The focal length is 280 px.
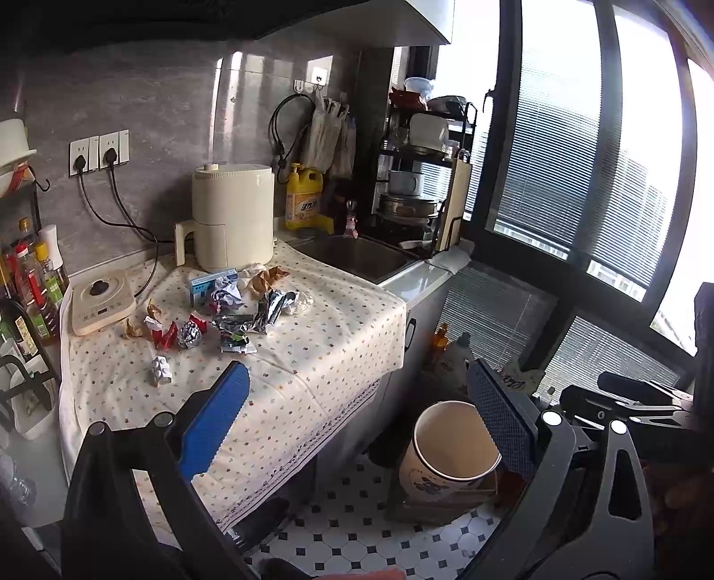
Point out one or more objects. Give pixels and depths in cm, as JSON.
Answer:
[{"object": "blue carton", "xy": [208, 280], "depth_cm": 48.5}, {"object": "desk", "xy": [313, 348], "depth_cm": 45.5}, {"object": "bin", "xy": [451, 451], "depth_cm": 70.4}, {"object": "cream appliance", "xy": [234, 217], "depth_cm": 57.2}]

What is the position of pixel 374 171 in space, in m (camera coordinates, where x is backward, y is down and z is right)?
(-1.005, -0.446, 0.069)

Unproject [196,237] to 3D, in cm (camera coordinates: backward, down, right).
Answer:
(-59.6, -12.1, -40.1)

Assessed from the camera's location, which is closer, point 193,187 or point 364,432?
point 193,187

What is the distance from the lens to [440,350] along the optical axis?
3.741ft

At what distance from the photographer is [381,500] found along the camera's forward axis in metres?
0.94

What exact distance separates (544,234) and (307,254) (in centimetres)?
86.0

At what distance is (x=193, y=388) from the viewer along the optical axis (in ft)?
1.09

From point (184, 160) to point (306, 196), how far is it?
1.479 ft

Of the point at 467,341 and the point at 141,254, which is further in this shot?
the point at 467,341

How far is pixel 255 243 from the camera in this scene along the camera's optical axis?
2.112ft

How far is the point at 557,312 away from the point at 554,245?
0.848 feet

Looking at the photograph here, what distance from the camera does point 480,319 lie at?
3.552ft

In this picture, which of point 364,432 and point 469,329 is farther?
point 469,329

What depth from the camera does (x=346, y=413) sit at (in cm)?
60.8

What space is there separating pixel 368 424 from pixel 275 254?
2.197ft

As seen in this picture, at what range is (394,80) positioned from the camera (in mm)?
849

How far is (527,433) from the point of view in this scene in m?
0.06
